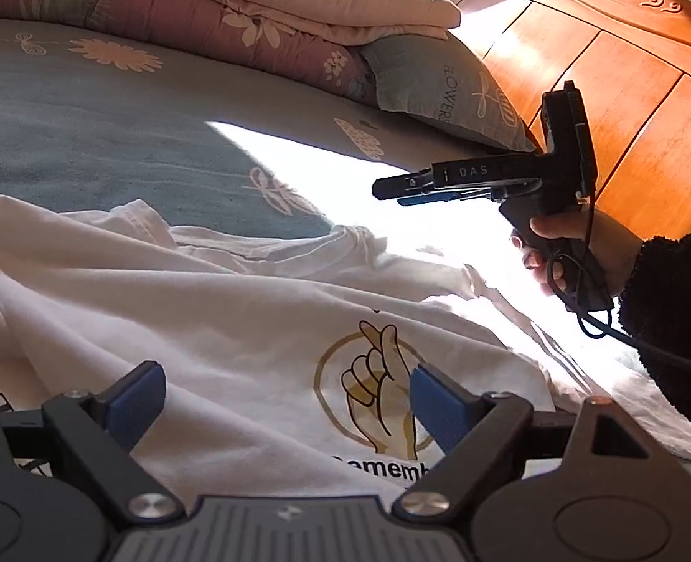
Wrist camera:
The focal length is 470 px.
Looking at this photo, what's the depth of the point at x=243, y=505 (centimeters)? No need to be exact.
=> It's about 6 centimeters away.
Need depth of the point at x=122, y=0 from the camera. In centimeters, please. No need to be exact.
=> Around 62 centimeters.
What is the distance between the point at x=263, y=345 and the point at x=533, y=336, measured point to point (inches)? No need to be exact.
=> Roughly 12 inches.
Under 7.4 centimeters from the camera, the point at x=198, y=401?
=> No
